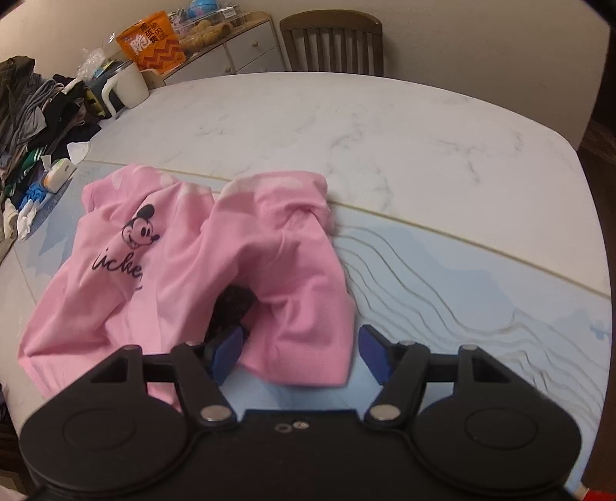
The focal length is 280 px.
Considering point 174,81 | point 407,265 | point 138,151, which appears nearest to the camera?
point 407,265

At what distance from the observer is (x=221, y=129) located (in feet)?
1.317

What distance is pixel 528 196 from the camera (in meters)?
0.231

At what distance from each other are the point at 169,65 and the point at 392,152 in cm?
78.6

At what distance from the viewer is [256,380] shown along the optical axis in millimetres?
196

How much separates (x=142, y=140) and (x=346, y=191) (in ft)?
1.447

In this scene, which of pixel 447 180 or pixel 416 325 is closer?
pixel 416 325

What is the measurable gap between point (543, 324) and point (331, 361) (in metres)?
0.178

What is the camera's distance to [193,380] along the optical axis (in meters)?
0.069

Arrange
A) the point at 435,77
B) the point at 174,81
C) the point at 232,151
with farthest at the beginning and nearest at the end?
the point at 435,77, the point at 174,81, the point at 232,151

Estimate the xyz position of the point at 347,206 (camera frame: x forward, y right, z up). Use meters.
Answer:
(0.268, 0.045, 0.060)

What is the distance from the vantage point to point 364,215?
0.846 ft

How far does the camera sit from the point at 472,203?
0.241 meters

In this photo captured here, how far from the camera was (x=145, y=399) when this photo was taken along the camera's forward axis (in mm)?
58

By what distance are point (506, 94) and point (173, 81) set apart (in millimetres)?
1116

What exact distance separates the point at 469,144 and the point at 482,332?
0.758ft

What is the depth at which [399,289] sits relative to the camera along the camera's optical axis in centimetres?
21.5

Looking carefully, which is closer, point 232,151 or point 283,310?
point 283,310

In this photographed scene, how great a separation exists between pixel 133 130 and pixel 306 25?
803 mm

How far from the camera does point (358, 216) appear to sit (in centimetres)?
25.9

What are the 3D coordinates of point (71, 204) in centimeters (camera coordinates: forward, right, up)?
(42.8, -44.8, 12.6)

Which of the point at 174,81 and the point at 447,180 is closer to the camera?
the point at 447,180

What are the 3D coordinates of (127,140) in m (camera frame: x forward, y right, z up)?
(0.498, -0.372, 0.278)
